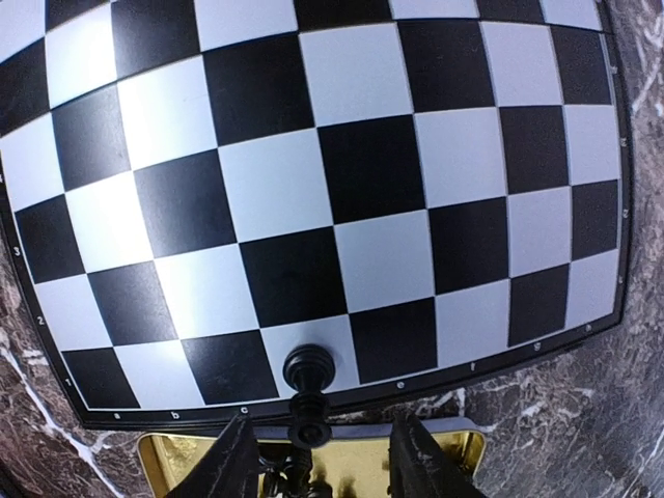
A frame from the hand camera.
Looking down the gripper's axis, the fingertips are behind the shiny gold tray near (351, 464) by 3.6 centimeters.
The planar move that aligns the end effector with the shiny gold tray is 1.4 centimeters right and 8.3 centimeters down.
